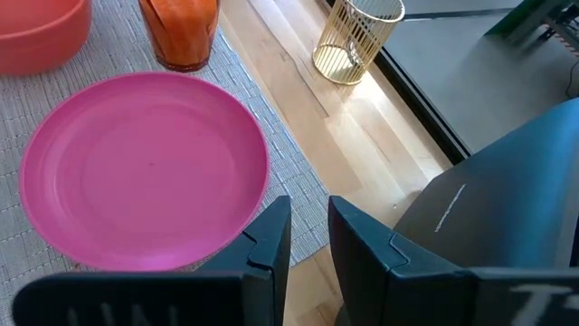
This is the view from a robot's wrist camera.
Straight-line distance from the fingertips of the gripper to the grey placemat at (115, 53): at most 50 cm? yep
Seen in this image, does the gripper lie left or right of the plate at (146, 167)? right
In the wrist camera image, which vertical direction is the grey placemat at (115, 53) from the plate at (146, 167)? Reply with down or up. up
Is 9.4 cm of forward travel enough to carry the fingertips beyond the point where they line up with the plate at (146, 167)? nope
